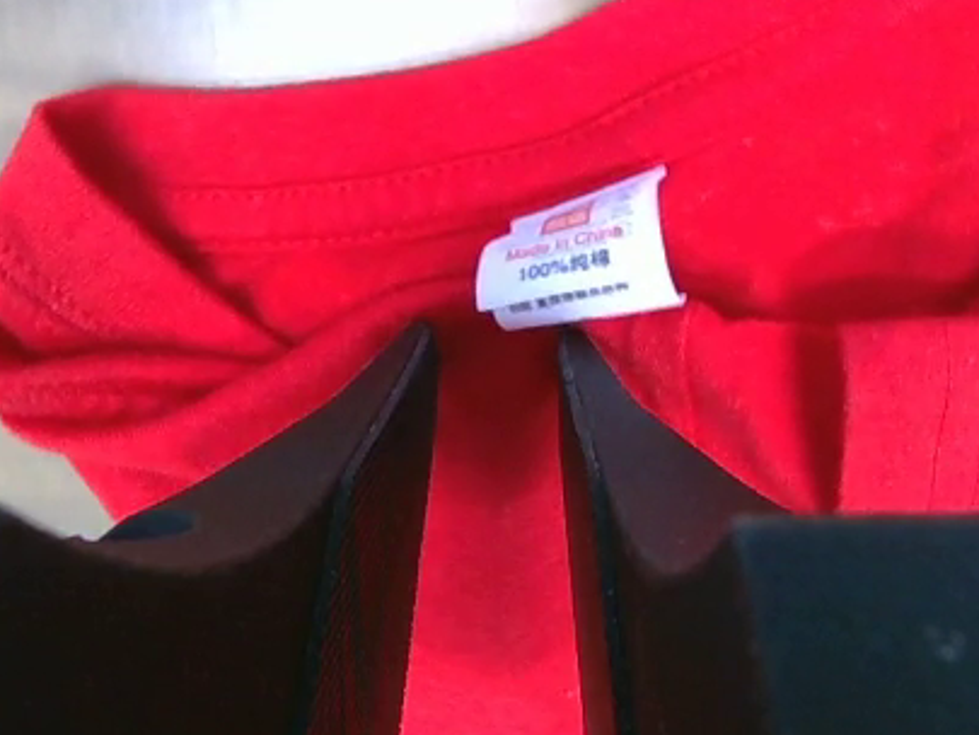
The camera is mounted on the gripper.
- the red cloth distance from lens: 13 cm
